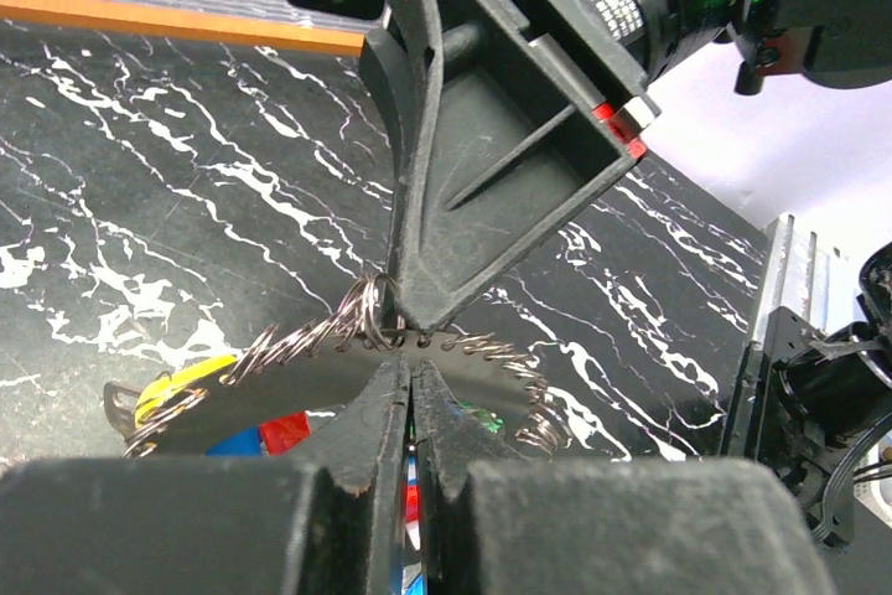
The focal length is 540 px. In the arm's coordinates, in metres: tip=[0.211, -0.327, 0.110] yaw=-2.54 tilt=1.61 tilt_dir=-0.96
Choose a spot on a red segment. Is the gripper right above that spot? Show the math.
Red segment: pixel (284, 430)
Where the gripper would land: (410, 366)
Offset right in the image ~ -0.026 m
Offset up in the image ~ -0.004 m
Image right, in the arm's axes = (cos(yaw), sin(yaw)) = (cos(-2.54), sin(-2.54)) = (-0.824, -0.566)
Image up, in the arm's axes = (-sin(yaw), cos(yaw)) = (0.566, -0.824)
Move = offset right * image right + offset up * image up = -0.026 * (-0.824, -0.566) + (-0.004) * (0.566, -0.824) = (0.019, 0.018) m
New position = tip + move = (0.211, -0.327) + (0.019, 0.018) = (0.230, -0.309) m
Length of the move = sqrt(0.019**2 + 0.018**2) = 0.026 m
Lined up (within 0.02 m)? 0.026 >= 0.02, so no
